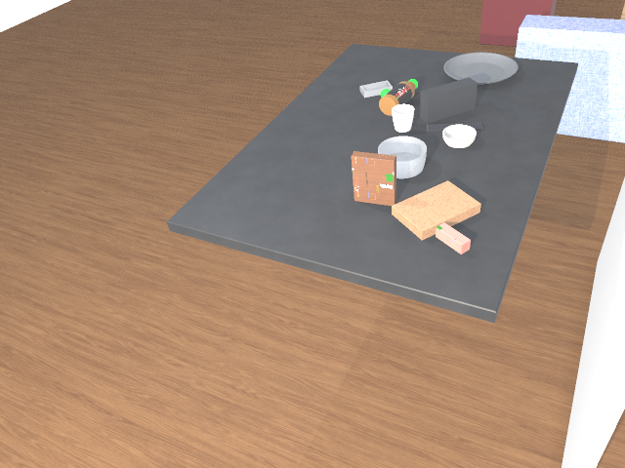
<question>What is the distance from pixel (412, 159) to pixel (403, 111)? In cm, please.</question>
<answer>18.4</answer>
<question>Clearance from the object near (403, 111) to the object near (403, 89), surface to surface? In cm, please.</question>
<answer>3.4</answer>
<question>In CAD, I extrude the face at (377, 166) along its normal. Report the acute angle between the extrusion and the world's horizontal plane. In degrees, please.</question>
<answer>0</answer>
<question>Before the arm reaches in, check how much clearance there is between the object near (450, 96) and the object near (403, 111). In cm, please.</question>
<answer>3.5</answer>
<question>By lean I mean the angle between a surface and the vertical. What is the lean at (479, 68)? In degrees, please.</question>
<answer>90</answer>
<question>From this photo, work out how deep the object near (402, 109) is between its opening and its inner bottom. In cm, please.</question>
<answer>5.1</answer>
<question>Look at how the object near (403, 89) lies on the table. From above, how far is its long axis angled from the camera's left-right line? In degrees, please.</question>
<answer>54</answer>
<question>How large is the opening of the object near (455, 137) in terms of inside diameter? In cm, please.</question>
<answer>7.2</answer>
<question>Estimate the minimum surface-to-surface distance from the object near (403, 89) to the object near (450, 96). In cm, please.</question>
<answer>5.6</answer>
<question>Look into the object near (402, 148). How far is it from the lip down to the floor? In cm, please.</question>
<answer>4.1</answer>
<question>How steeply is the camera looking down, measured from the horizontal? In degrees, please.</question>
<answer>40</answer>
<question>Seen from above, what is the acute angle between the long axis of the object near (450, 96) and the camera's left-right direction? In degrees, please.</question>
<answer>21</answer>
